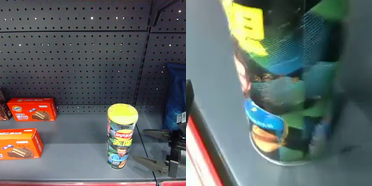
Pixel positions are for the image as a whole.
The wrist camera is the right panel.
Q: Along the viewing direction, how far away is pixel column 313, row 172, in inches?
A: 9 inches.
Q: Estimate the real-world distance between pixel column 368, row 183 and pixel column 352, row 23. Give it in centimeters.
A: 19 centimeters.
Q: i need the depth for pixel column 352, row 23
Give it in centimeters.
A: 33 centimeters.
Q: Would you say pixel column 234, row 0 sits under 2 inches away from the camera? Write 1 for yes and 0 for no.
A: 0
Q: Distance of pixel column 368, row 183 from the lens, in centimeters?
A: 21 centimeters.
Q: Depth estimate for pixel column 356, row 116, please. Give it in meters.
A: 0.25 meters.
